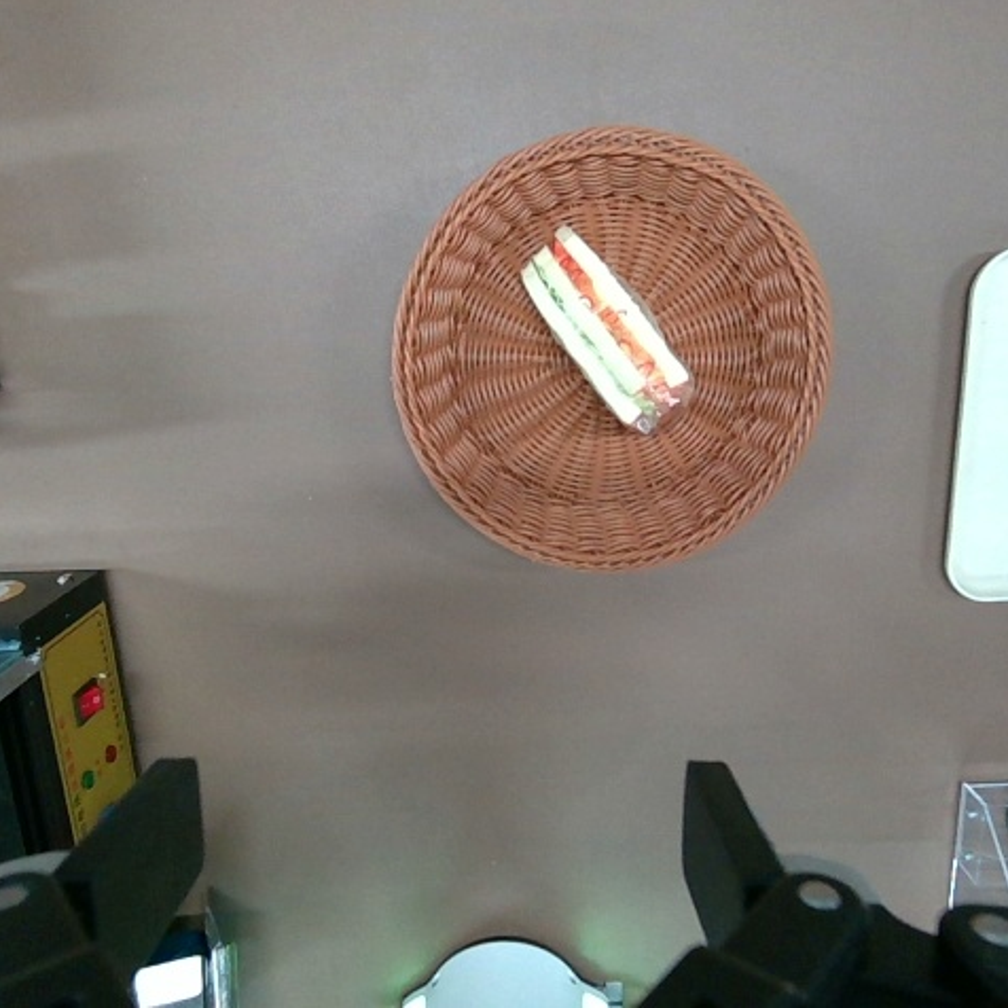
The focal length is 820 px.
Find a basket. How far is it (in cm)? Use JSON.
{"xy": [462, 394], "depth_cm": 59.9}
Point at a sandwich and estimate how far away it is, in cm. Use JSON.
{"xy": [606, 331], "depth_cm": 50.7}
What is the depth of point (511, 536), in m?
0.589
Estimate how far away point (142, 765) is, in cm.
70.0
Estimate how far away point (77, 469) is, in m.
0.633
